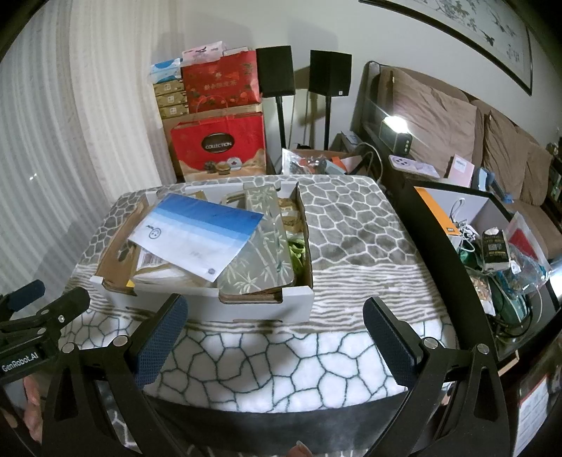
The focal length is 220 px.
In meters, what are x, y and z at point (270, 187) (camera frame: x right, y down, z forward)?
(-0.007, -0.062, 0.287)

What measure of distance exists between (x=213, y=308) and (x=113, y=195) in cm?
47.5

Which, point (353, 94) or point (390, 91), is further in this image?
point (353, 94)

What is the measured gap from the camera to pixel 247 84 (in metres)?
0.616

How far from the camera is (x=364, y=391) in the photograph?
5.90 inches

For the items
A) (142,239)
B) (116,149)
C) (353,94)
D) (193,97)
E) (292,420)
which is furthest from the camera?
(353,94)

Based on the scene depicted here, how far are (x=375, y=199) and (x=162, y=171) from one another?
0.729 m

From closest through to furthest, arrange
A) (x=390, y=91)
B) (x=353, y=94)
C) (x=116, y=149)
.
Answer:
(x=116, y=149) < (x=390, y=91) < (x=353, y=94)

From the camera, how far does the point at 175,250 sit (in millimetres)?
220

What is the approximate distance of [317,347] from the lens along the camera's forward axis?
18.9cm

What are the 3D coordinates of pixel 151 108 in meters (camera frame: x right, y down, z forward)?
(-0.454, -0.458, 0.599)

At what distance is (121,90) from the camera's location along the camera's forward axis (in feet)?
1.237

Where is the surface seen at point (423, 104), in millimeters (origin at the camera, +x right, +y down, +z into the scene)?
(635, -555, 645)

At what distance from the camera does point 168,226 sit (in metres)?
0.247

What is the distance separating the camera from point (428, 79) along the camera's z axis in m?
0.615

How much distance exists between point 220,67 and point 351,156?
0.609 metres

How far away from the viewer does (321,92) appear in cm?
77.9

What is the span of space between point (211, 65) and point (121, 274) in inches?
28.15

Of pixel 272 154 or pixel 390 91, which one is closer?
pixel 390 91

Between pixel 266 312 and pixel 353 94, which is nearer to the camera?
pixel 266 312

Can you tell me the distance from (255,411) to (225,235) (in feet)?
0.584

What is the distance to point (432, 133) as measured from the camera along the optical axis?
2.237 feet

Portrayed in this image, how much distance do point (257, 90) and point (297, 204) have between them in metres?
0.601
